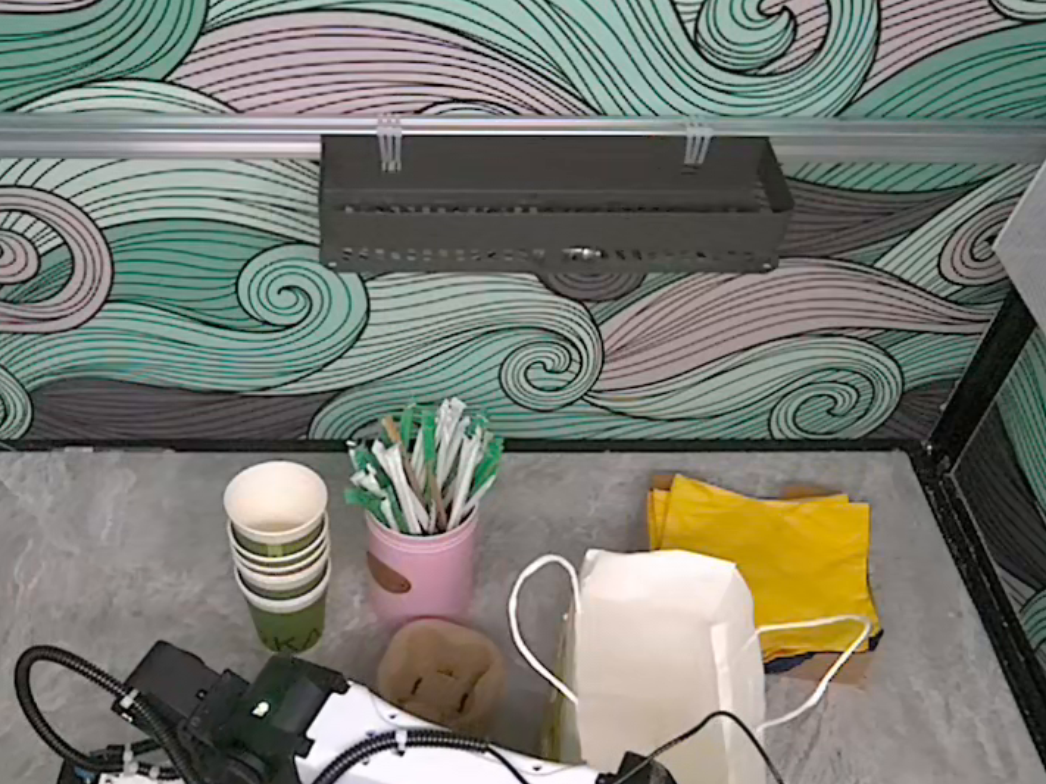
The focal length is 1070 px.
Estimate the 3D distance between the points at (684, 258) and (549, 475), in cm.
28.3
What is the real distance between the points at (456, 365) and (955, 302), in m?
0.531
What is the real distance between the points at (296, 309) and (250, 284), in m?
0.055
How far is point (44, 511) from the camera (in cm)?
117.6
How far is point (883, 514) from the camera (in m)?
1.191
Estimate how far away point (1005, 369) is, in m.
1.160
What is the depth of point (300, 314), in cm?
114.9
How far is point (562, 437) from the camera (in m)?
1.238
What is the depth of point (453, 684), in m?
0.983
